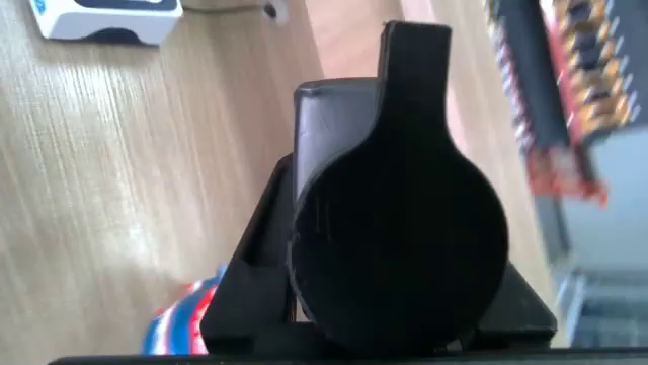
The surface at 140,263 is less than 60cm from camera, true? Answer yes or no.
yes
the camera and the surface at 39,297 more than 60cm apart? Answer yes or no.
no
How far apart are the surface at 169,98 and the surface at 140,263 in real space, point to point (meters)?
0.172
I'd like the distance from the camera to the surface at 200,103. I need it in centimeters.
38.0
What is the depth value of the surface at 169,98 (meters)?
0.353
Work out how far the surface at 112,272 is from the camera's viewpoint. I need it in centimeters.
28.5
